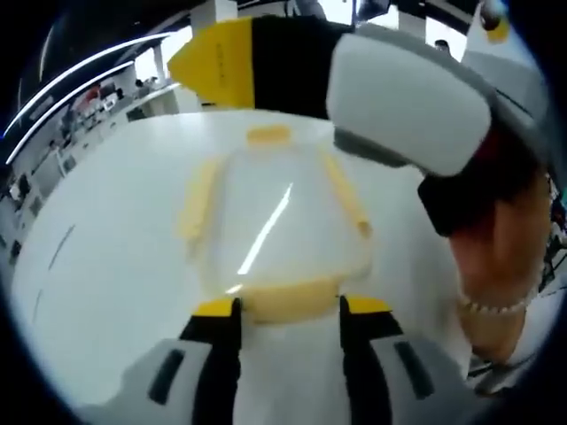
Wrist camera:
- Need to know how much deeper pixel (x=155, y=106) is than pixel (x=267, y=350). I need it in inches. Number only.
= 76.7
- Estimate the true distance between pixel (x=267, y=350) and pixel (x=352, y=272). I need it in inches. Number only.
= 3.3
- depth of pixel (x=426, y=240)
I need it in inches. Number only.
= 5.8
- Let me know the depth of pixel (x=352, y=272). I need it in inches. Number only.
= 5.2
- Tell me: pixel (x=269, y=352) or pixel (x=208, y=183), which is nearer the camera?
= pixel (x=269, y=352)
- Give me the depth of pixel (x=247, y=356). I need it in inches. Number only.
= 3.6
